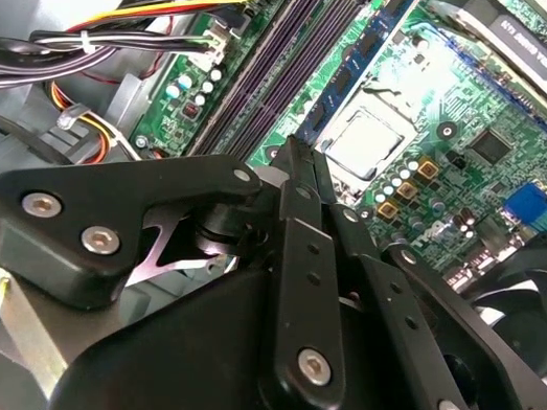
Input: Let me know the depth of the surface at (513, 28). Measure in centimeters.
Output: Approx. 15.6 centimeters
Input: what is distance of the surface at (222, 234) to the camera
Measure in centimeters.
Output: Approx. 11.2 centimeters
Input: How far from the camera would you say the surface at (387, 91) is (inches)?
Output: Approx. 9.4 inches
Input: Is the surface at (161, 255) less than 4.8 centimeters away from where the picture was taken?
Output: No
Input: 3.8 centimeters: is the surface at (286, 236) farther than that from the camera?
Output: Yes
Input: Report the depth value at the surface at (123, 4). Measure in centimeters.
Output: Approx. 17.7 centimeters
